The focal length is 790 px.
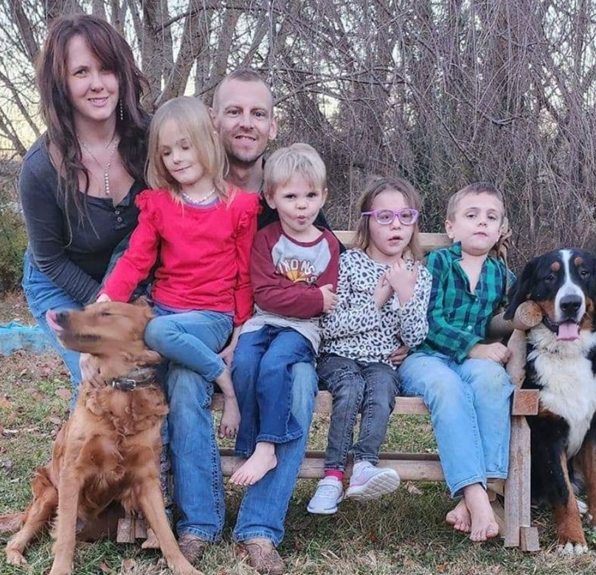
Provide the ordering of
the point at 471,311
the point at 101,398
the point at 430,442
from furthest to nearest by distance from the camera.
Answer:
the point at 430,442
the point at 471,311
the point at 101,398

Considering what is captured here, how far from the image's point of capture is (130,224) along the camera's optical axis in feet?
11.1

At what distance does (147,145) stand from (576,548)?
94.9 inches

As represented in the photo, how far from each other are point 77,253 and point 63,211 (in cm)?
21

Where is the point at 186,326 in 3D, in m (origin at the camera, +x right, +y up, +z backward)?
(-0.43, -0.15, -3.09)

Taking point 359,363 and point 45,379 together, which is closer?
point 359,363

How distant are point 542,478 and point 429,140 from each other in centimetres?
274

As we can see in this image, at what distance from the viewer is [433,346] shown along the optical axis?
136 inches

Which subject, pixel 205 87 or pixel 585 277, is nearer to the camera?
pixel 585 277

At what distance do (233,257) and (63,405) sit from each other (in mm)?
3001

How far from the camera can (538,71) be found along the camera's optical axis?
4.77 meters

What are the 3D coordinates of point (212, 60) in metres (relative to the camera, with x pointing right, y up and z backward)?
(-0.60, 1.59, -5.59)

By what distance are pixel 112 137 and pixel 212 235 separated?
0.68 meters

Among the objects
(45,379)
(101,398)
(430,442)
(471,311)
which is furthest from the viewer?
(45,379)

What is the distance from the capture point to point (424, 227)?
686 centimetres

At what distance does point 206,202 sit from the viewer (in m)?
3.27

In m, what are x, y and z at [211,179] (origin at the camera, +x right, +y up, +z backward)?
(-0.36, 0.45, -3.29)

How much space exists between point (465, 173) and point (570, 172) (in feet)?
2.60

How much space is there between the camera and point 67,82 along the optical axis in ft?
10.7

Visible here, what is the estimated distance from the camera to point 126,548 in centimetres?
319

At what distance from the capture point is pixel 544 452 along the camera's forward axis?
10.9ft

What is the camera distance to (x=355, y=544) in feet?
10.6

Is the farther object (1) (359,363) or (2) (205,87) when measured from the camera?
(2) (205,87)
